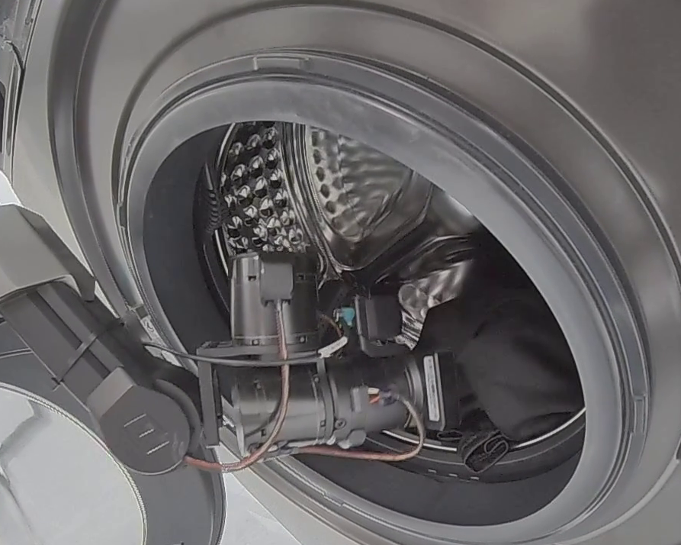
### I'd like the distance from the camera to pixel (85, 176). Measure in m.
Roughly 0.249 metres

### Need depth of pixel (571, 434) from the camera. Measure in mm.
Roughly 210 millimetres

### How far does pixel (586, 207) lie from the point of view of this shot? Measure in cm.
Roughly 9.7 centimetres

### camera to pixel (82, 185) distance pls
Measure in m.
Roughly 0.256 metres

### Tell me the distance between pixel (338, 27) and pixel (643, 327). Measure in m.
Roughly 0.126 metres

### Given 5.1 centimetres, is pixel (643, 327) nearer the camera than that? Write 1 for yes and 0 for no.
0

